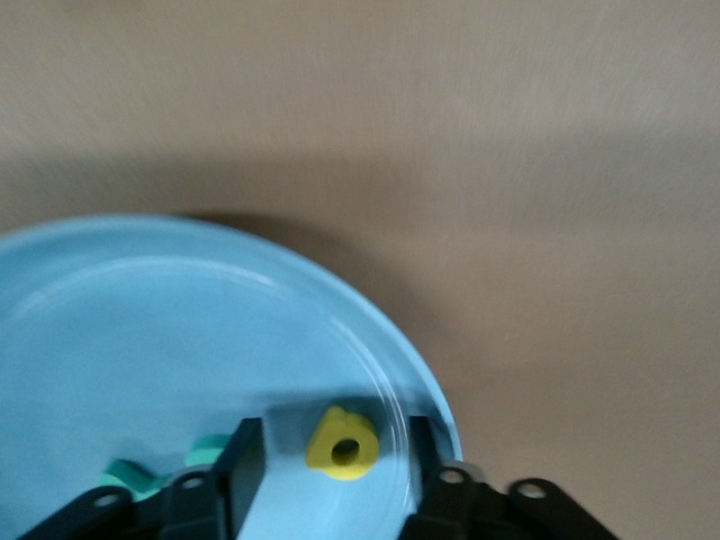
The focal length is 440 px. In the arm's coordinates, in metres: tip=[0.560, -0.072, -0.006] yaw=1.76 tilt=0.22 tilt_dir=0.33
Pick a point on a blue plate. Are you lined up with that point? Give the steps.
Blue plate: at (153, 332)
Spot straight below the gripper: (336, 439)
Offset right in the picture ≈ -0.062 m
Offset up in the picture ≈ 0.045 m
Picture right, in the arm's axes = (cos(yaw), sin(yaw)) = (cos(1.76), sin(1.76)) = (-0.188, 0.982)
Picture up, in the arm's axes = (-sin(yaw), cos(yaw)) = (-0.982, -0.188)
Move = offset right · picture right + offset up · picture up = -0.062 · (-0.188, 0.982) + 0.045 · (-0.982, -0.188) = (-0.033, -0.069) m
Goal = tip + move = (0.560, -0.072) + (-0.033, -0.069) = (0.527, -0.141) m
Length of the move = √((-0.033)² + (-0.069)²) = 0.076 m
Lined up (within 0.02 m)? 0.076 ≥ 0.02, so no
